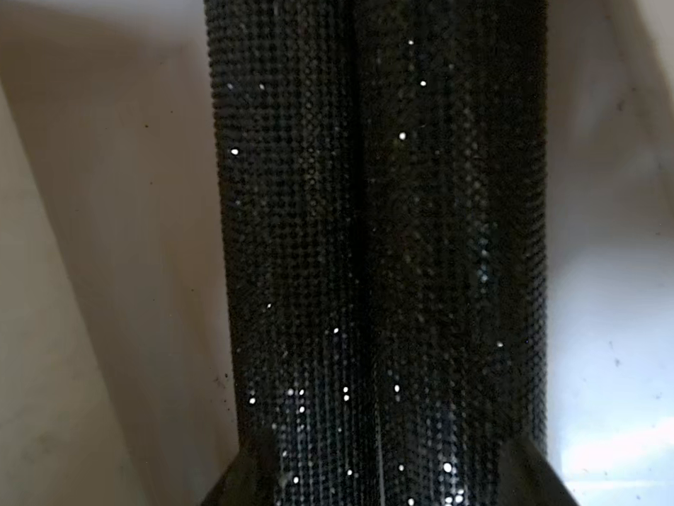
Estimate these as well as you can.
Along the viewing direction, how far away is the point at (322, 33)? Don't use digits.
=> Nine centimetres
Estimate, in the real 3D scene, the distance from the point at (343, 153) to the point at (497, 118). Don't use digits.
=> Three centimetres
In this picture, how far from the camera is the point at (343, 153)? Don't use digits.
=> Nine centimetres
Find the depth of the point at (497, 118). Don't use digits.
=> Eight centimetres
